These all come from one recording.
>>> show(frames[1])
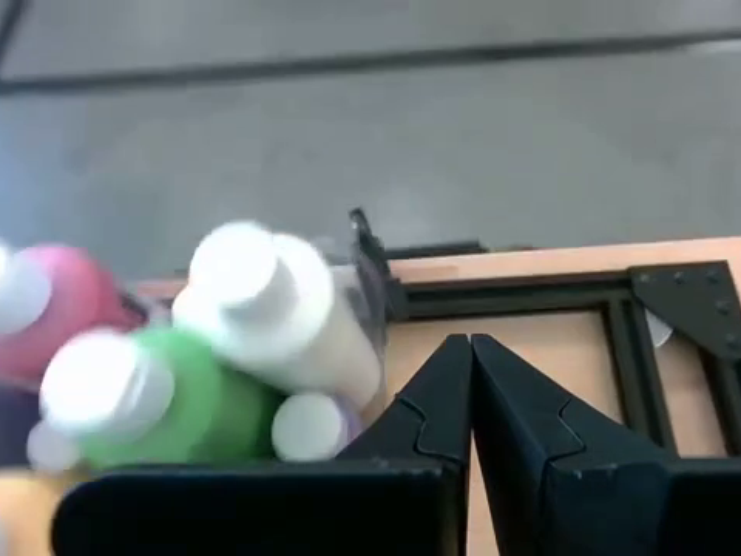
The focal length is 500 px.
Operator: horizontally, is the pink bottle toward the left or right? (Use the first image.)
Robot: left
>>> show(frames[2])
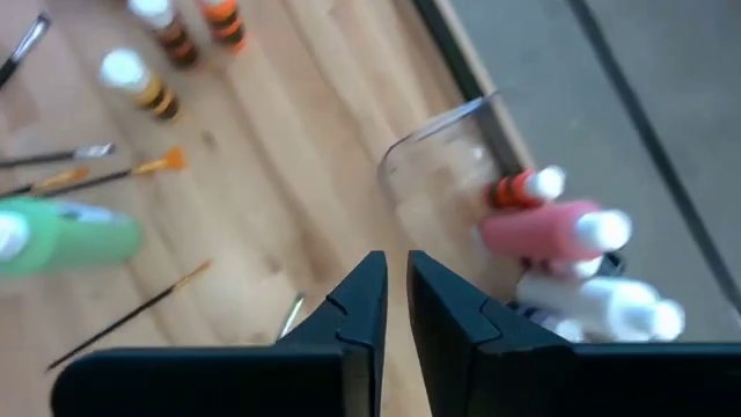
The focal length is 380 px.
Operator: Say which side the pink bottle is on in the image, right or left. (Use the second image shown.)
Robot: right
